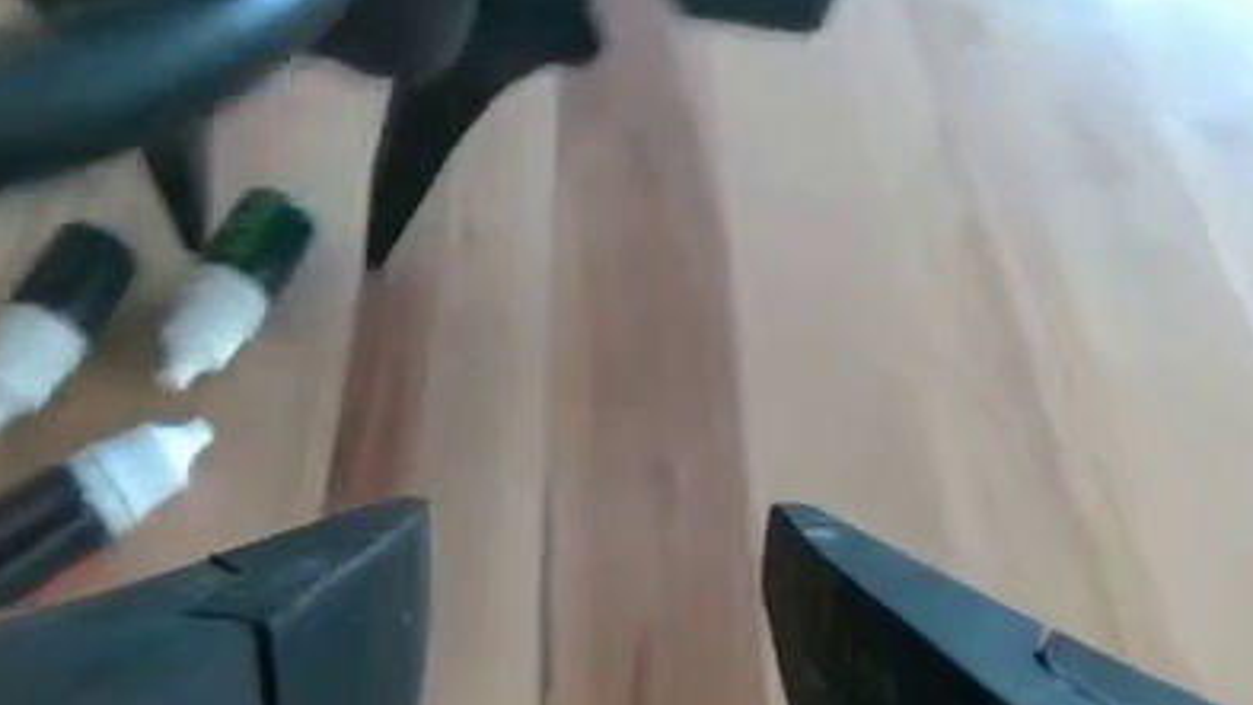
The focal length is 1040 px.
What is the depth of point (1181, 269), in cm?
27.3
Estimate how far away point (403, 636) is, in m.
0.090
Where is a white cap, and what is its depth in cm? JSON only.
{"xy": [129, 470], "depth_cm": 19.3}
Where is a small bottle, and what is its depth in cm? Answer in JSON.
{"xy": [256, 250], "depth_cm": 22.6}
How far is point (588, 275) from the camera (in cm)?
25.1
